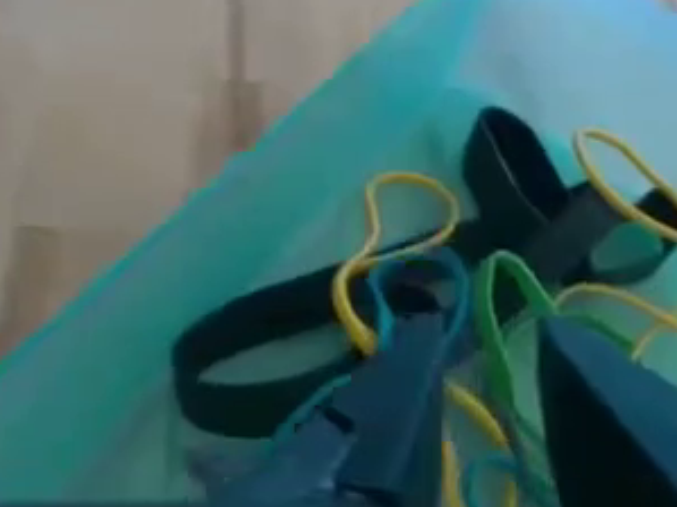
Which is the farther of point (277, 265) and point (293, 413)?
point (277, 265)

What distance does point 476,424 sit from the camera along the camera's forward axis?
0.671 ft

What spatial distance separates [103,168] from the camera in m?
0.23

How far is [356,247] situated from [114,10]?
0.12 metres

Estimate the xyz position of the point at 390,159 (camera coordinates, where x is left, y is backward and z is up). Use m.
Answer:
(-0.019, -0.253, 0.032)

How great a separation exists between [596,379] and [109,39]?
0.724 ft

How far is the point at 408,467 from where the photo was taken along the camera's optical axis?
2.52 inches

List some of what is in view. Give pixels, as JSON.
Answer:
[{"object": "green band", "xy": [496, 306]}]

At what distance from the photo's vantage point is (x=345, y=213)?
23.9cm

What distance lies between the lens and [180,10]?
0.27 m

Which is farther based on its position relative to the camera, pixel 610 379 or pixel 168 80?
pixel 168 80

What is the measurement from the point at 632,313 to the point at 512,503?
3.23 inches

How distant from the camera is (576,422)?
3.41 inches

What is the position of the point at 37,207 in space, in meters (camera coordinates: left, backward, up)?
(0.083, -0.219, 0.013)

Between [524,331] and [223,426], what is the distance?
9.5cm

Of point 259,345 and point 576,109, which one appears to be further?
point 576,109

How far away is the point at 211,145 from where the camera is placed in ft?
0.80

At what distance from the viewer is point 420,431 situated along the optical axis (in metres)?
0.07
